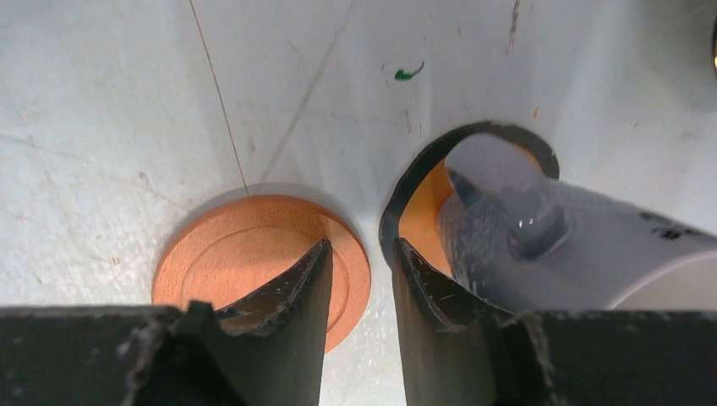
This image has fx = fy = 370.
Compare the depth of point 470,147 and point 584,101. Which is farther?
Point 584,101.
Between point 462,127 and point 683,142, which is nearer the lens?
Point 462,127.
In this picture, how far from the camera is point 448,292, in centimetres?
Around 9.0 cm.
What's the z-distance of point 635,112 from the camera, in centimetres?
Around 17.3 cm.
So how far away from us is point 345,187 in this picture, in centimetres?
Around 15.0 cm.
